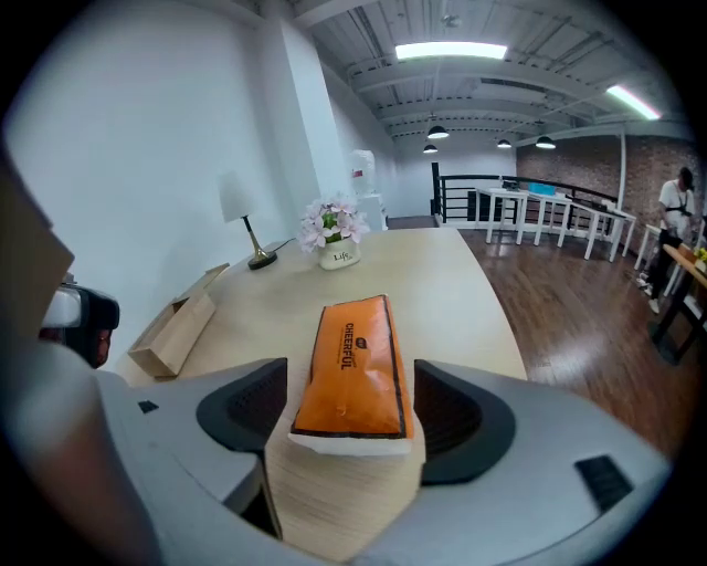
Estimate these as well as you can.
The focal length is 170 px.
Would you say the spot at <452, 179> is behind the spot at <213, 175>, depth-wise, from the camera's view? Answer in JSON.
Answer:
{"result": true}
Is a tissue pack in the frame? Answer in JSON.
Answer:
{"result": true}
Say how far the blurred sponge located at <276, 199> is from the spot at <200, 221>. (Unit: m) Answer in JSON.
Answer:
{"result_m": null}
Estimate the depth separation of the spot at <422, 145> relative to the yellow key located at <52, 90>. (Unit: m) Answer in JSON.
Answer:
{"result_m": null}
